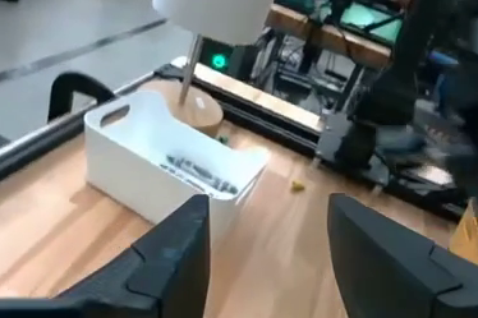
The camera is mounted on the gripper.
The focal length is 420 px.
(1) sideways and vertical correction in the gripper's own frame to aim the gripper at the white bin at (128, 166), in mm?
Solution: left by 126 millimeters and down by 119 millimeters
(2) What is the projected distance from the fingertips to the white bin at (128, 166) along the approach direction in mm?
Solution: 312 millimeters
